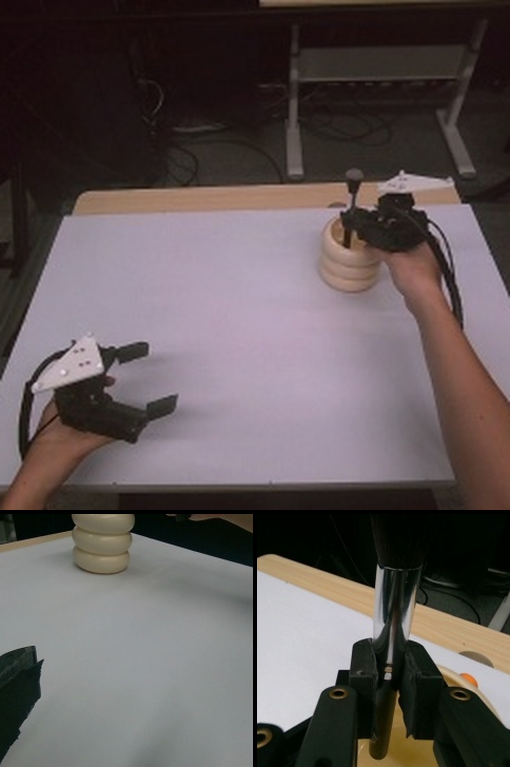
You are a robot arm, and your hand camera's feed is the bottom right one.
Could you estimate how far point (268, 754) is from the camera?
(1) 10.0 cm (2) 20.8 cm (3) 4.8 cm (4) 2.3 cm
3
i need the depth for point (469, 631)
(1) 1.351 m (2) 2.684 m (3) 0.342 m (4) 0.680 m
3
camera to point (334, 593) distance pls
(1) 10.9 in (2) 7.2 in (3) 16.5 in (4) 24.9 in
3
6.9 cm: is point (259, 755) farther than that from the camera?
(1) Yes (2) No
2
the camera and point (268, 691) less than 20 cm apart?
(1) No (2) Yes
1
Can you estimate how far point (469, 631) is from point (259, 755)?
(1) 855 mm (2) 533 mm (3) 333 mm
3
